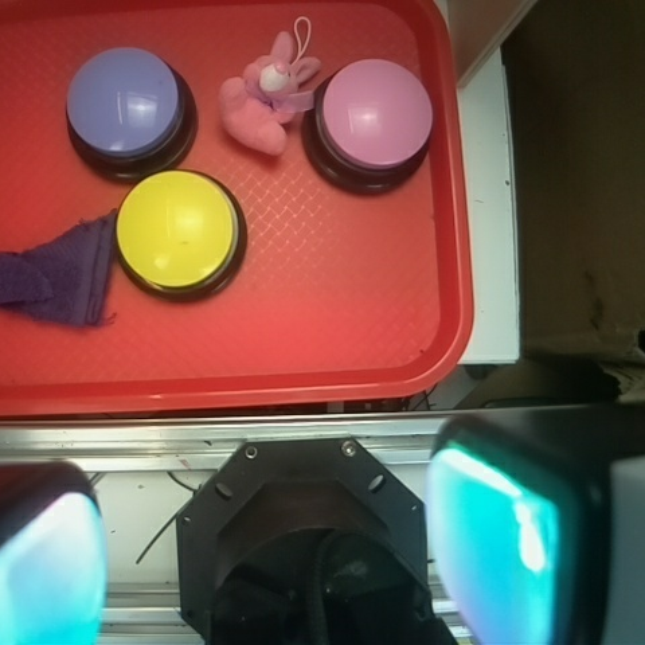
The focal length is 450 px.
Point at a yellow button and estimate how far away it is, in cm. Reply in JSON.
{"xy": [179, 230], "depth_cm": 25.9}
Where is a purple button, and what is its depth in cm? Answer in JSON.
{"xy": [126, 97], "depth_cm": 25.9}
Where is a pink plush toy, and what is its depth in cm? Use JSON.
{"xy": [266, 97], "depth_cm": 26.7}
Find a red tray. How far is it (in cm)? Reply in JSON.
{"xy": [303, 336], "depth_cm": 29.4}
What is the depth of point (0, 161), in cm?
29.3
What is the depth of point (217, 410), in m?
0.286
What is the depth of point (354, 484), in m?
0.260
